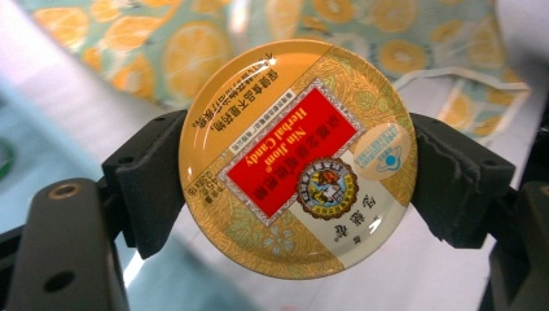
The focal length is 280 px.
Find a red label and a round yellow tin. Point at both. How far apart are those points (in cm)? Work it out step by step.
Red label: at (313, 131), depth ≈ 7.3 cm
Round yellow tin: at (298, 148), depth ≈ 7.2 cm
Gap in the image plane ≈ 0.6 cm
Depth gap = 7.3 - 7.2 = 0.1 cm
Straight-line distance = √(gap in the image plane² + depth gap²) = √(0.6² + 0.1²) = 0.6 cm
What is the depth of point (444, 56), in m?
0.29
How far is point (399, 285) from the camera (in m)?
0.21
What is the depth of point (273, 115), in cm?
7.2
